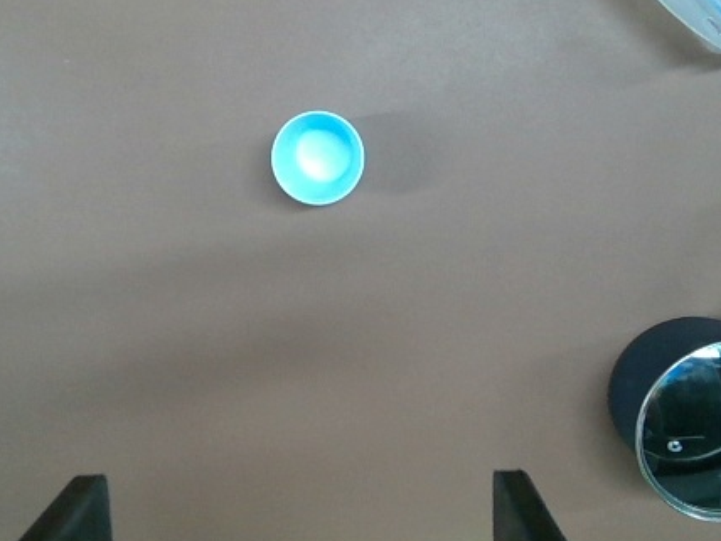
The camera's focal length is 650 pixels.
What's the actual width across the sky-blue cup located at (x=317, y=157)? Roughly is fine.
Answer: 3 inches
What depth would a depth sensor at the camera report for the sky-blue cup located at (x=317, y=157)? Roughly is fine.
Answer: 23 inches
